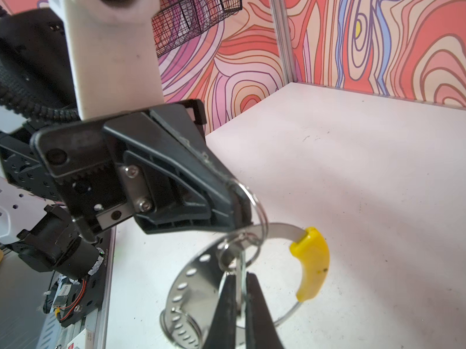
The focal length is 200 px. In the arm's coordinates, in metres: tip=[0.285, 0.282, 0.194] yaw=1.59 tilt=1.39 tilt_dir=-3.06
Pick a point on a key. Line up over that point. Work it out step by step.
Key: pixel (240, 265)
Where the gripper would land: (234, 284)
Offset right in the picture ~ 0.007 m
Offset up in the picture ~ 0.002 m
Picture right, in the arm's axes = (cos(yaw), sin(yaw)) = (cos(1.59), sin(1.59)) = (-0.019, 1.000)
Picture up, in the arm's axes = (-sin(yaw), cos(yaw)) = (-1.000, -0.019)
Move = offset right * picture right + offset up * picture up = 0.007 * (-0.019, 1.000) + 0.002 * (-1.000, -0.019) = (-0.002, 0.007) m
Goal = tip + move = (0.285, 0.282) + (-0.002, 0.007) = (0.283, 0.289) m
Distance to move = sqrt((-0.002)**2 + 0.007**2) = 0.007 m
Lined up before the move (within 0.02 m)? 0.007 < 0.02, so yes
